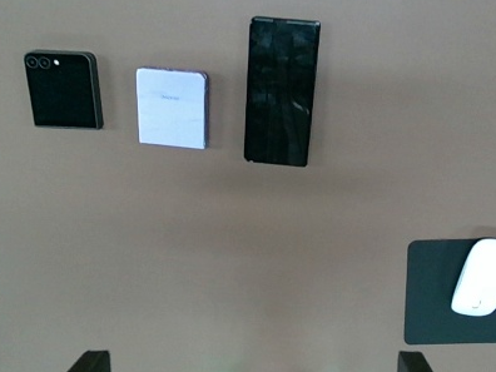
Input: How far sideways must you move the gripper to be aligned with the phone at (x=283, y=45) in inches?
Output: 0.3 inches to the right
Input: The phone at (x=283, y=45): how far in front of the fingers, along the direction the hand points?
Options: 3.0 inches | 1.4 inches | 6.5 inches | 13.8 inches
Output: 13.8 inches
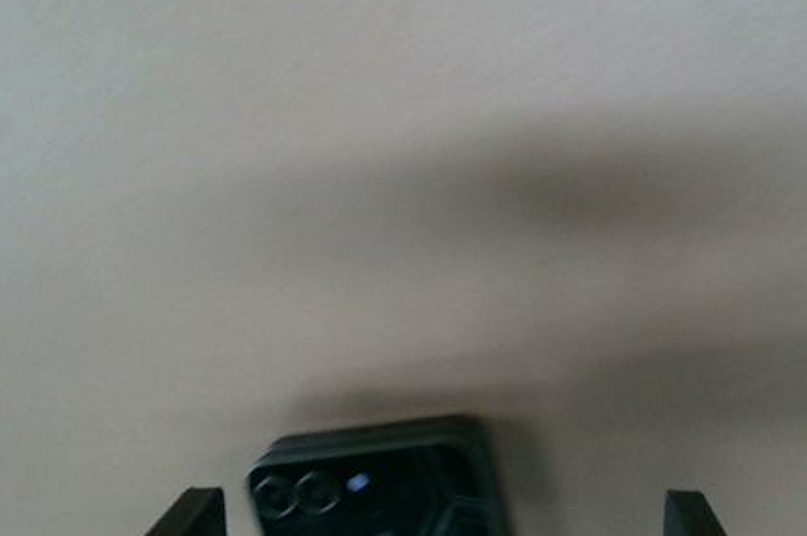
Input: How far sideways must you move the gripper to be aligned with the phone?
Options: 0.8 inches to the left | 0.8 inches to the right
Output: 0.8 inches to the left
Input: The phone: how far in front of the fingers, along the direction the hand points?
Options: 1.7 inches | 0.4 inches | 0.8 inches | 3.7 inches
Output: 1.7 inches
